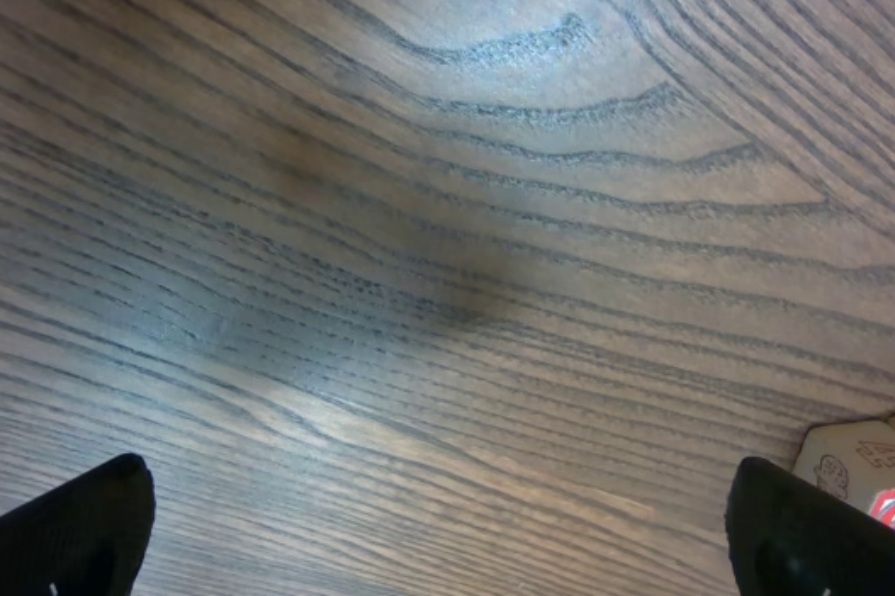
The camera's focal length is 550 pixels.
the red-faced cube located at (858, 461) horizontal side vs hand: right
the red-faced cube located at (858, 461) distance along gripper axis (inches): 2.8
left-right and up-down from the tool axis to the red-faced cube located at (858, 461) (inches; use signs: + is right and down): [5.7, 2.4]
